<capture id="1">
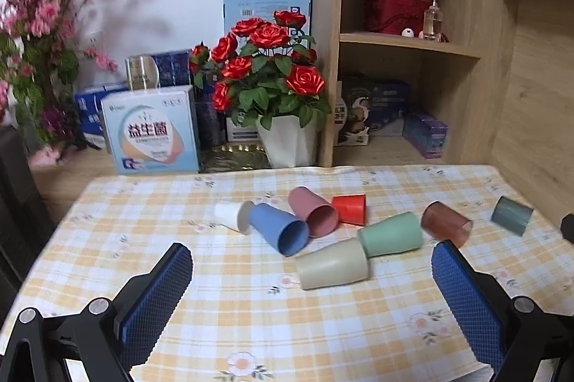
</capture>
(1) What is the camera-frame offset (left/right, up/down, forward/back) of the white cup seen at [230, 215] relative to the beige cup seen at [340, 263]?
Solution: left 195 millimetres; up 52 millimetres; forward 108 millimetres
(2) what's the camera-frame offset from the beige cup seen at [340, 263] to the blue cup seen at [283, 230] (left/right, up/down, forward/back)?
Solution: left 94 millimetres; up 27 millimetres; forward 104 millimetres
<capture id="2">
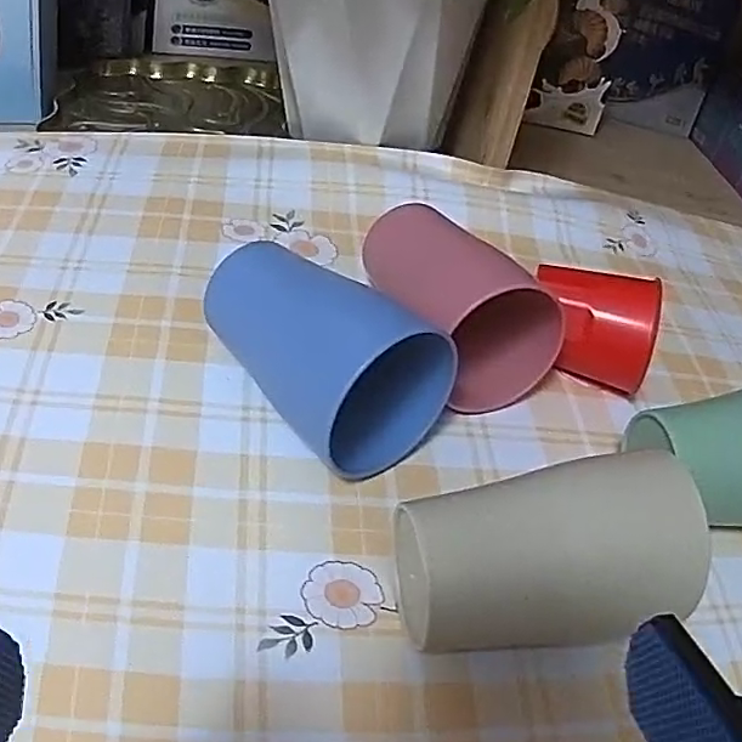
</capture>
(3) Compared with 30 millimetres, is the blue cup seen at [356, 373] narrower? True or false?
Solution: false
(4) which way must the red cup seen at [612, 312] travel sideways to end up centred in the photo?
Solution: left
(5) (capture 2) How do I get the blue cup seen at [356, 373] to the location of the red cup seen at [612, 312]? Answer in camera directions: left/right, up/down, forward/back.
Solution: right 135 millimetres; up 36 millimetres; forward 85 millimetres
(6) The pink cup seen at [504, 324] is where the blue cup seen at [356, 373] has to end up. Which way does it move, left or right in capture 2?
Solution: right
